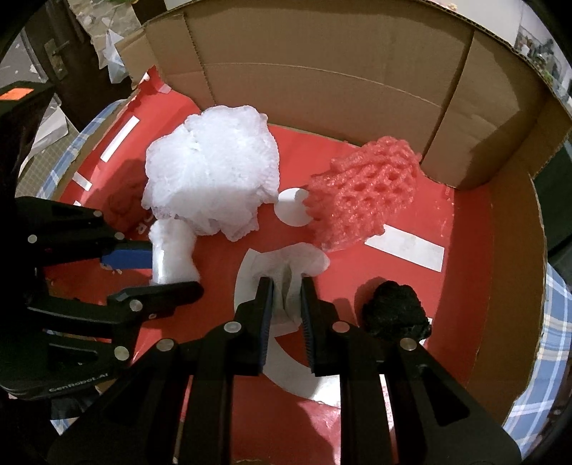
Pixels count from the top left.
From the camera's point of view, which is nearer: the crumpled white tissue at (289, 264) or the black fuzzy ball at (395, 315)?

Closer: the black fuzzy ball

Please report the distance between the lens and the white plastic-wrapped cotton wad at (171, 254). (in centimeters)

It's roughly 11.5 centimeters from the lens.

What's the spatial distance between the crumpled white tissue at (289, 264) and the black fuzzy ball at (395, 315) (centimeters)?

My estimate is 6.7 centimeters.

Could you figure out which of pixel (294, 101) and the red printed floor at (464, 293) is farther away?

Probably pixel (294, 101).

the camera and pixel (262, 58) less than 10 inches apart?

yes

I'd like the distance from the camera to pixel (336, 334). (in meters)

Around 0.073 meters.

